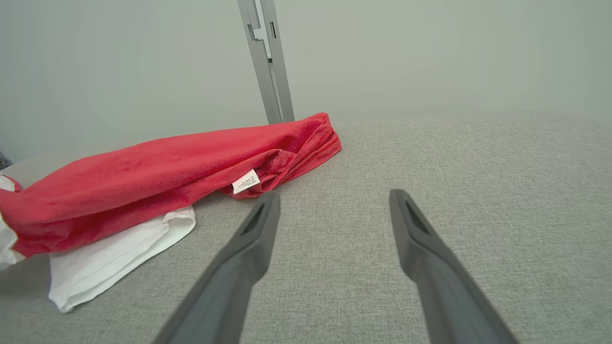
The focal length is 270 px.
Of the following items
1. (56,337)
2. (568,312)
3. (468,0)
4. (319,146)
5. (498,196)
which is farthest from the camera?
(468,0)

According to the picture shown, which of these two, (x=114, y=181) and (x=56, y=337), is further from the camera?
(x=114, y=181)

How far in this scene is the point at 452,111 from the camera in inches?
27.57

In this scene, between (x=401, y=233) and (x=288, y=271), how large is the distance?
0.142m

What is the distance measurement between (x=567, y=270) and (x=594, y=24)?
2.364 ft

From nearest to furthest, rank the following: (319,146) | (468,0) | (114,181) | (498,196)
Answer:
1. (498,196)
2. (114,181)
3. (319,146)
4. (468,0)

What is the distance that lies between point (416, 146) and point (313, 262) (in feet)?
0.676

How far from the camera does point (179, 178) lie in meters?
0.274

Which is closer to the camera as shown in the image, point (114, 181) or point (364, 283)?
point (364, 283)

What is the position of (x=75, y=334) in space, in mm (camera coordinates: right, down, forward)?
(-166, 118, 199)

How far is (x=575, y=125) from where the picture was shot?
34.9 centimetres

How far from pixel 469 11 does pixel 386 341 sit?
69.1cm

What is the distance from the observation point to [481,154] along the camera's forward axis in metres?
0.302

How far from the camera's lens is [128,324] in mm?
199

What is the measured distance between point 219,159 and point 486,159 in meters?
0.292

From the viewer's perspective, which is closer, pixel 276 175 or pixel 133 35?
pixel 276 175

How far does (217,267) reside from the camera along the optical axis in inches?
2.96

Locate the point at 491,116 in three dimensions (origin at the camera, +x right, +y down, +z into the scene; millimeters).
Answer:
(285, -86, 403)

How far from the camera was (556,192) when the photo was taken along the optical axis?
23.7 cm

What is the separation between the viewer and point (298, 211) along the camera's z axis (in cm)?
26.3

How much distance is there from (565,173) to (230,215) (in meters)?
0.341

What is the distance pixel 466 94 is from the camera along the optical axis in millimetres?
672

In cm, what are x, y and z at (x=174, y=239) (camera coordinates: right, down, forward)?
(-11.9, 6.1, 25.6)
